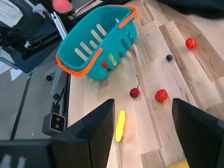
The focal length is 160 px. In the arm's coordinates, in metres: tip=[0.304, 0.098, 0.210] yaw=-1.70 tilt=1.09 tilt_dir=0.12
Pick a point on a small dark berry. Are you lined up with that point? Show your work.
Small dark berry: at (169, 58)
Where the gripper would land if lowered vertically: (196, 164)
Gap right in the image ≈ -0.006 m
Gap up in the image ≈ 0.231 m
Image right, in the arm's axes = (cos(yaw), sin(yaw)) = (cos(-1.70), sin(-1.70)) = (-0.129, -0.992)
Image up, in the arm's axes = (-sin(yaw), cos(yaw)) = (0.992, -0.129)
Move = gap right * image right + gap up * image up = -0.006 * (-0.129, -0.992) + 0.231 * (0.992, -0.129) = (0.230, -0.024) m
Target = tip + move = (0.304, 0.098) + (0.230, -0.024) = (0.534, 0.074) m
Length of the move = sqrt(0.230^2 + (-0.024)^2) = 0.231 m
Lined up (within 0.02 m)? 0.231 >= 0.02, so no
